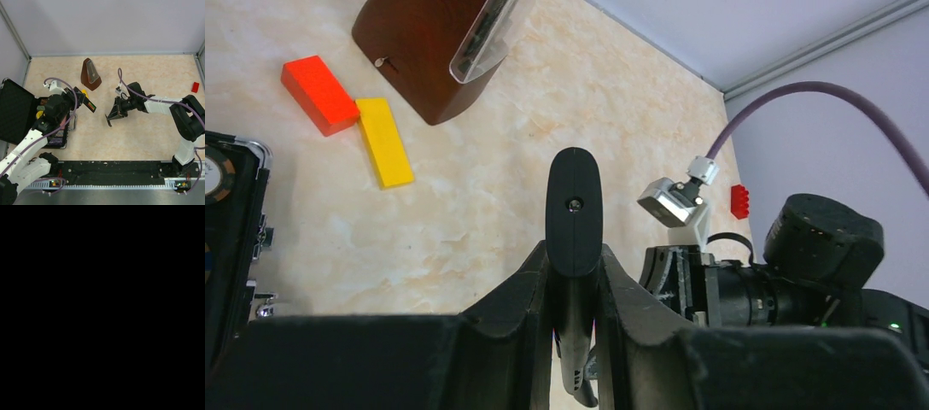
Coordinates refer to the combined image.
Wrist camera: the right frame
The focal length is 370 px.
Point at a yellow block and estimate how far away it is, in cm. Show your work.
Pixel: (384, 141)
Edge pixels: (367, 98), (398, 186)
Span in the image = sqrt((398 - 367)**2 + (186 - 98)**2) = 93 px
Physical span ~ 7.7 cm
Depth = focal length * physical span / span in the image = 370 * 7.7 / 93 = 30.6 cm
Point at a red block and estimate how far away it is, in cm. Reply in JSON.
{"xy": [318, 95], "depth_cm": 26.6}
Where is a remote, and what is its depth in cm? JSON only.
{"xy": [574, 209], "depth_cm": 10.1}
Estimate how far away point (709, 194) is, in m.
0.690
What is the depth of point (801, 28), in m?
0.719
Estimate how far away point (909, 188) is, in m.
0.637
